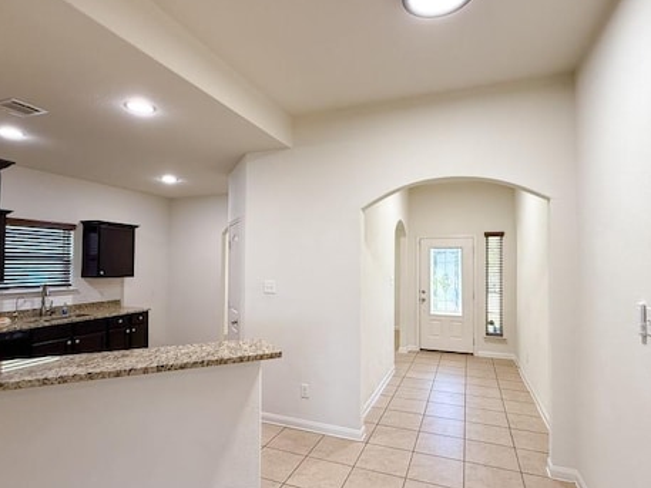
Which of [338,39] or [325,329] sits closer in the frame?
[338,39]

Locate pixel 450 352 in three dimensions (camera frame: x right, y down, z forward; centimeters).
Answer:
(212, 185, 600)

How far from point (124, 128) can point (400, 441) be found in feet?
11.4

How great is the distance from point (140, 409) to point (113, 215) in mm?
4662

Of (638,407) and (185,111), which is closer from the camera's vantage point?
(638,407)

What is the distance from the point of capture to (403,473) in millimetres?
2512

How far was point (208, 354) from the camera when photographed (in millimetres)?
1514

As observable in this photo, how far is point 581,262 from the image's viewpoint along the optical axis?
2347 mm

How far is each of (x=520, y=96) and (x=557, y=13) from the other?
723mm

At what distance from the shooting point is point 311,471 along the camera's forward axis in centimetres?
252

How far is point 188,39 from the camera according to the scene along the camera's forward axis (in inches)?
84.8

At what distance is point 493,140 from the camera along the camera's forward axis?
2698 mm

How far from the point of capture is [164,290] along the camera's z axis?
5989 mm

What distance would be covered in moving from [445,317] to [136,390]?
548cm

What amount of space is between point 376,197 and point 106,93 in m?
2.06

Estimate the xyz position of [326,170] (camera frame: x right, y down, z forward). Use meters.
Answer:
(0.01, -0.66, 3.21)

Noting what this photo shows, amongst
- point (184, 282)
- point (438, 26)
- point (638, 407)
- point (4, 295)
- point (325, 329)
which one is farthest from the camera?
point (184, 282)

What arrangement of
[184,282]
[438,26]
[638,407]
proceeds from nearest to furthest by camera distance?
[638,407], [438,26], [184,282]

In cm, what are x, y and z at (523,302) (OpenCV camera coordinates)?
(275, 82, 493)

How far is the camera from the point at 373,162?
3039 millimetres

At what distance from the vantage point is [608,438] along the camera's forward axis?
188 centimetres

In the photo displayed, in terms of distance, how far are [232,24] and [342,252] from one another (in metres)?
1.83

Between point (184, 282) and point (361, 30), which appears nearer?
point (361, 30)
